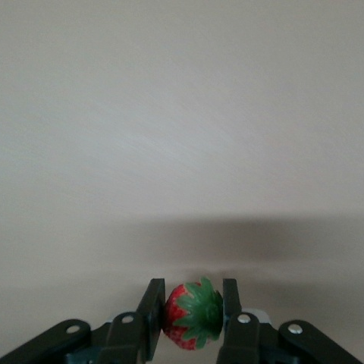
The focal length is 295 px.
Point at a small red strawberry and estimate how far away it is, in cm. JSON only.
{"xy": [191, 314], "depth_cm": 14.0}
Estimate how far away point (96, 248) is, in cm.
20.5
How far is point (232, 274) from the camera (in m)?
0.204
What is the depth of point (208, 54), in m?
0.205
